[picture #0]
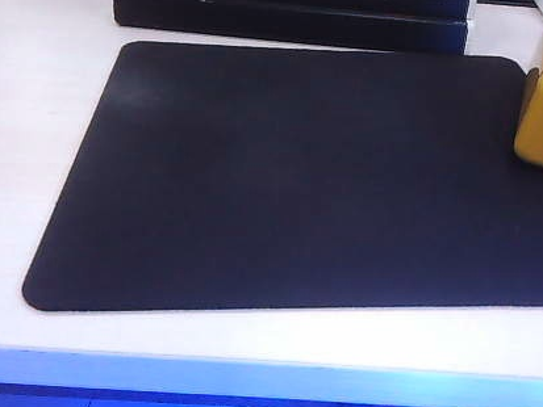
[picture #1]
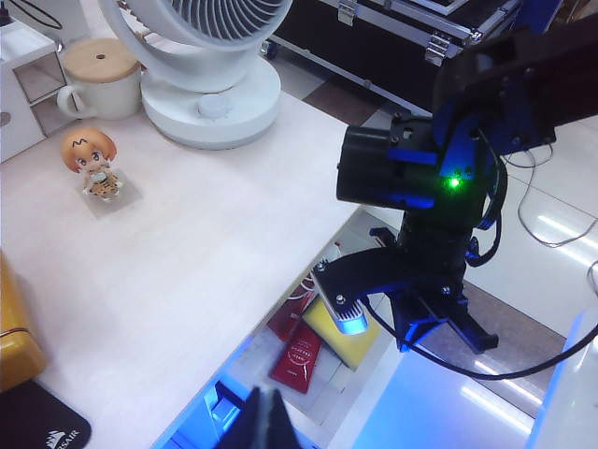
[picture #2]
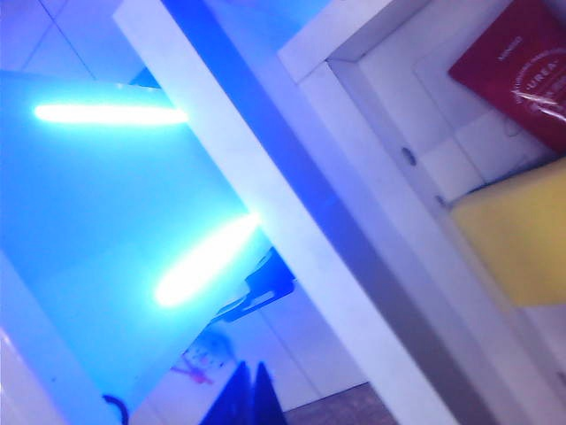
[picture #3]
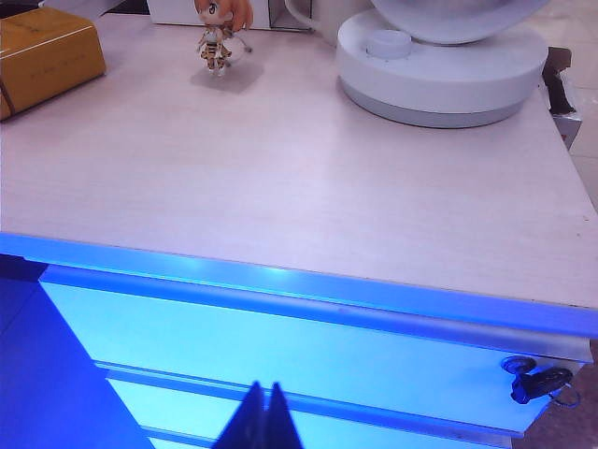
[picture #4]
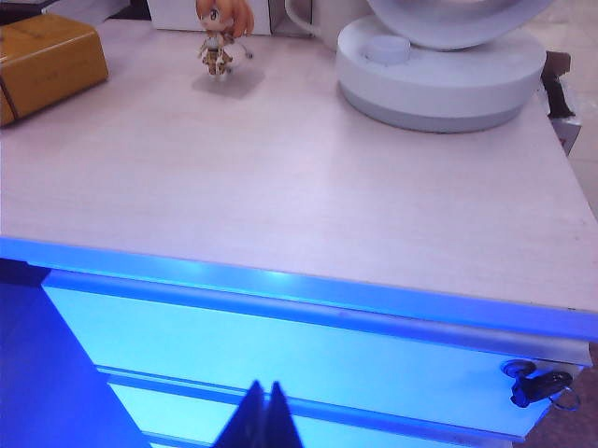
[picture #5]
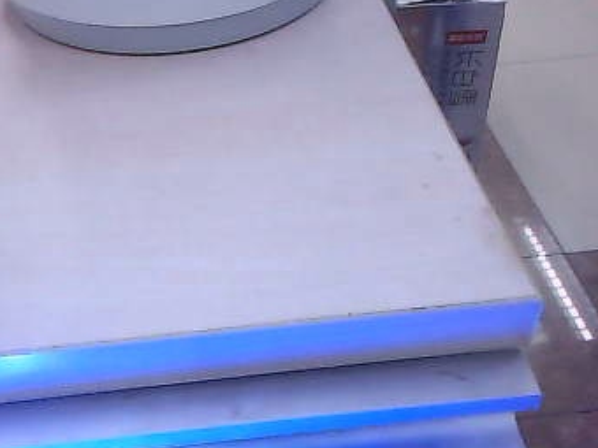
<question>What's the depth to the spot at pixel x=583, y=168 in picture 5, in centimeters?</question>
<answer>153 centimetres from the camera.</answer>
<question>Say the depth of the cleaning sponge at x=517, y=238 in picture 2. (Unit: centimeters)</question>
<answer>Somewhere near 21 centimetres.</answer>
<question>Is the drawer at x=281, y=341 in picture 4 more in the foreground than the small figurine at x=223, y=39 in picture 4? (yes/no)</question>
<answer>Yes</answer>
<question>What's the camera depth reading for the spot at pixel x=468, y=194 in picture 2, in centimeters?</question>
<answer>It's roughly 24 centimetres from the lens.</answer>
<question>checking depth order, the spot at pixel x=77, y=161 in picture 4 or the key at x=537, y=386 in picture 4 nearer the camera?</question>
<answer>The key at x=537, y=386 in picture 4 is closer.</answer>
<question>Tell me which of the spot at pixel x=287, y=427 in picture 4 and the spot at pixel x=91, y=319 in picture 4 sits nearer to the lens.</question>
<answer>It looks like the spot at pixel x=287, y=427 in picture 4 is nearer.</answer>
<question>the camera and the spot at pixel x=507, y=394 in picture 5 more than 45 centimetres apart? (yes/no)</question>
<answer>No</answer>
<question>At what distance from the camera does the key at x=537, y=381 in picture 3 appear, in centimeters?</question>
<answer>Looks like 30 centimetres.</answer>
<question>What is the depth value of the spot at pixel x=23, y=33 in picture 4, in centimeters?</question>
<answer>Roughly 43 centimetres from the viewpoint.</answer>
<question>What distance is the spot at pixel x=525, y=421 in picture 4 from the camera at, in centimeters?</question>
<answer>Looks like 36 centimetres.</answer>
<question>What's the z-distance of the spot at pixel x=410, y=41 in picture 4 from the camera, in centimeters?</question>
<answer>I'd say 42 centimetres.</answer>
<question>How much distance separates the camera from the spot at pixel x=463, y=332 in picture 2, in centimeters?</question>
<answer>The spot at pixel x=463, y=332 in picture 2 sits about 19 centimetres away.</answer>
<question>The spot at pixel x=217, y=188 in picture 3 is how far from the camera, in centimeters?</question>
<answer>About 34 centimetres.</answer>
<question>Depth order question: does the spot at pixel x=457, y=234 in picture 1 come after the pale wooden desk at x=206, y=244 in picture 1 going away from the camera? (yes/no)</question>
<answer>No</answer>
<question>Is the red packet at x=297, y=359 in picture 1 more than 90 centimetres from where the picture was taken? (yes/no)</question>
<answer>No</answer>
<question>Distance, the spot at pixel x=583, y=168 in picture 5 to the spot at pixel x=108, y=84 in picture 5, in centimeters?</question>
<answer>Roughly 130 centimetres in a straight line.</answer>
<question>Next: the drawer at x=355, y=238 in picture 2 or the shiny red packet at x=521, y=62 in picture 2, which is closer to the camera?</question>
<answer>Should be the drawer.</answer>
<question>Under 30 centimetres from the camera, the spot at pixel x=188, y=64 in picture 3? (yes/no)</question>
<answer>No</answer>
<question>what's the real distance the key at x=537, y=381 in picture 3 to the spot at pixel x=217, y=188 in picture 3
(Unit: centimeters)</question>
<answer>Around 27 centimetres.</answer>
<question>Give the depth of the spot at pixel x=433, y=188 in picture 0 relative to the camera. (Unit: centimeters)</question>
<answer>I'd estimate 34 centimetres.</answer>
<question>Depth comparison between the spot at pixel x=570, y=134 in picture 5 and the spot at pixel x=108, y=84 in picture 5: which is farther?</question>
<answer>The spot at pixel x=570, y=134 in picture 5.</answer>
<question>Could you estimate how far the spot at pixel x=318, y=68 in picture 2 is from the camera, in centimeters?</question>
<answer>It's about 20 centimetres away.</answer>
